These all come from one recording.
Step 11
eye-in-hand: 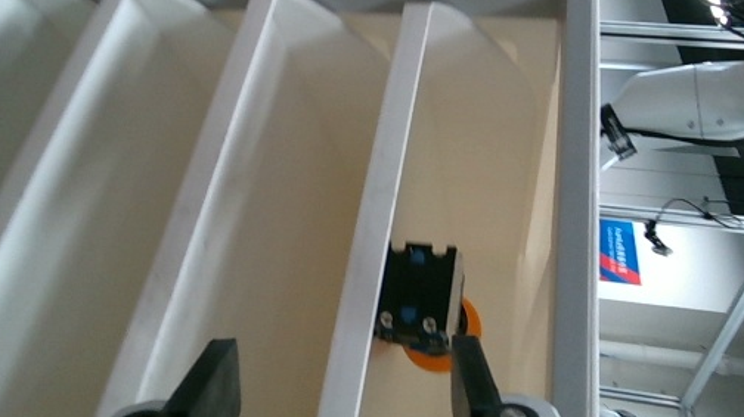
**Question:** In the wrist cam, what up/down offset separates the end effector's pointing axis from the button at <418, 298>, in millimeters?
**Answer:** up 3

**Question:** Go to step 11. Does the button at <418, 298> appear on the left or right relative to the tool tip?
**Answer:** right

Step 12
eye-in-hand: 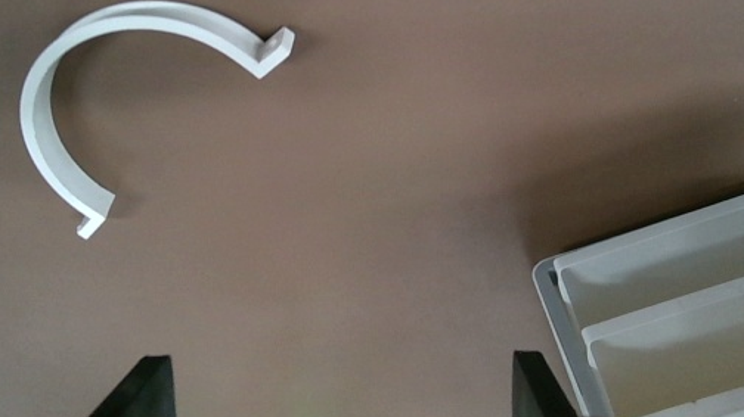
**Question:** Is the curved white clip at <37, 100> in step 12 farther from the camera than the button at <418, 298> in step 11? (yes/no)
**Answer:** yes

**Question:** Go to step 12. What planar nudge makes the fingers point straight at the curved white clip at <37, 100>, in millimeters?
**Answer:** left 189, up 75

